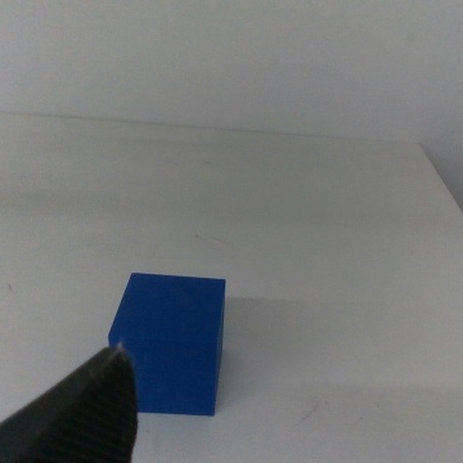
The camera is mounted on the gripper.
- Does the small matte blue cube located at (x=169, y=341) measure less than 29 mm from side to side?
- Nope
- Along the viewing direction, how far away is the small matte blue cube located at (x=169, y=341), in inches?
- 10.5 in
